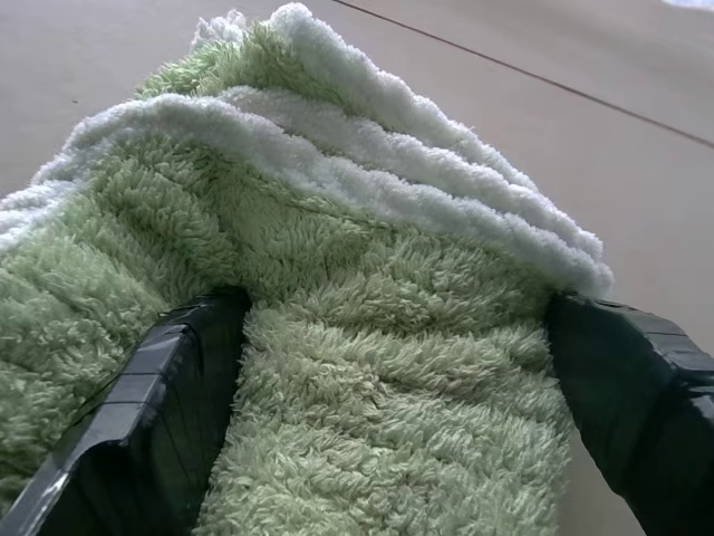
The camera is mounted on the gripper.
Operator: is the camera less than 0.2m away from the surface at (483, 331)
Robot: yes
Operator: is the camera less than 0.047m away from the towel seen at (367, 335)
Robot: no
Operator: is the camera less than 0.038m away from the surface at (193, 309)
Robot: no
